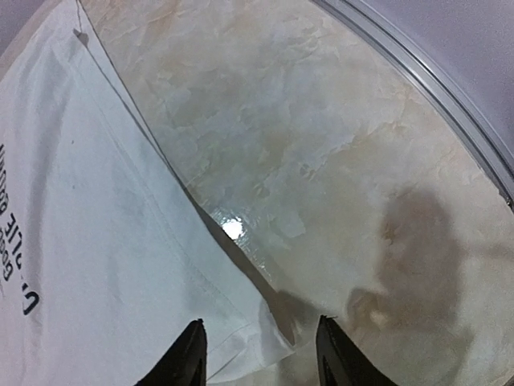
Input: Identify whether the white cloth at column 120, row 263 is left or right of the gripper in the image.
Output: Left.
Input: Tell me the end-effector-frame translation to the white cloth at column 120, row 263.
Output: Left by 9.6 centimetres / down by 2.8 centimetres / forward by 7.1 centimetres.
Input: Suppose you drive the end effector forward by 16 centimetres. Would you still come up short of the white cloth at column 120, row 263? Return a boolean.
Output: False
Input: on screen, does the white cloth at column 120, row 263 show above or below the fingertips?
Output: Above.
